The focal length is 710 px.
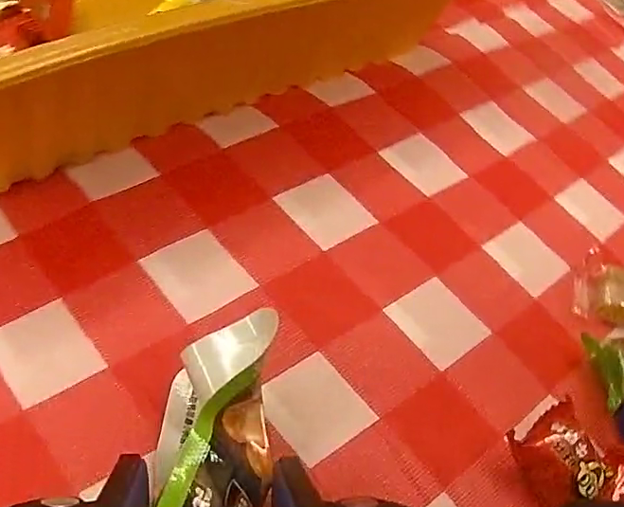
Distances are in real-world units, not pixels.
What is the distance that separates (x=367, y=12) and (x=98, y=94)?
0.381 feet

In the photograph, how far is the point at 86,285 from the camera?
0.683 ft

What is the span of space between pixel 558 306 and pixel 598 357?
0.099ft

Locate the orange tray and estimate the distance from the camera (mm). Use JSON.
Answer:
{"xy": [213, 99], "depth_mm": 260}

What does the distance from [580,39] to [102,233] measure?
0.322 metres

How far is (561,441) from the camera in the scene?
18.9 cm

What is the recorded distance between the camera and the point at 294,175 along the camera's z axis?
0.854 ft

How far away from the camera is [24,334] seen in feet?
0.628

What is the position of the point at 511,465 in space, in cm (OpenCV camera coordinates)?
(6.2, 6.3, 20.1)

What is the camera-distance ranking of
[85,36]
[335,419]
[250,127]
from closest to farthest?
[85,36]
[335,419]
[250,127]

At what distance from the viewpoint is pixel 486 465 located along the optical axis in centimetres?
19.9

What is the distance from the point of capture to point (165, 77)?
0.225 metres

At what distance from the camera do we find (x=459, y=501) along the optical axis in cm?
19.0

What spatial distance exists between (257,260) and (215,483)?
10.1cm

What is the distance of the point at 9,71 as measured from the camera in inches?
6.41

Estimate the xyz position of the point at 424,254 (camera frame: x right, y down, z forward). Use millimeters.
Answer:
(40, 0, 250)

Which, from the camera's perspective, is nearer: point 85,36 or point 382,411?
point 85,36

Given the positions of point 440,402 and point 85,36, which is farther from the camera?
point 440,402
